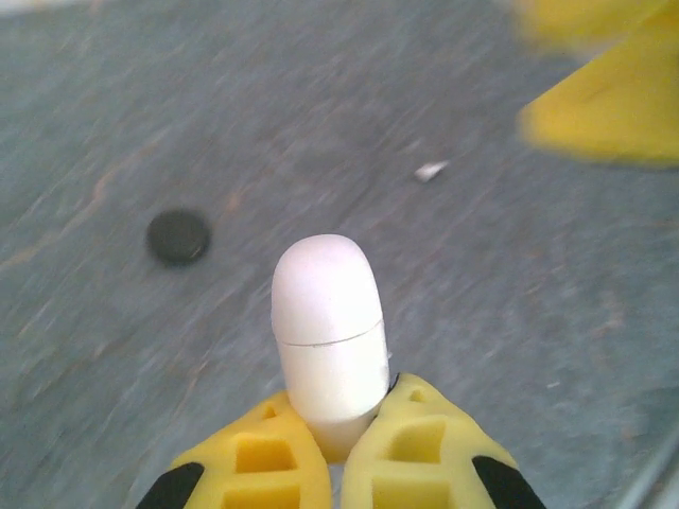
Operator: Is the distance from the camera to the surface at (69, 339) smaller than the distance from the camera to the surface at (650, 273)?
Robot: yes
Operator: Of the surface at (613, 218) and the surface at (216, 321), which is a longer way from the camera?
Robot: the surface at (613, 218)
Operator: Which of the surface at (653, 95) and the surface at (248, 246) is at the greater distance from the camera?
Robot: the surface at (248, 246)
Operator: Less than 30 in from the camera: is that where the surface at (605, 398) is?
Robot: yes
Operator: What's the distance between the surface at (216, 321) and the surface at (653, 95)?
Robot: approx. 11.1 in
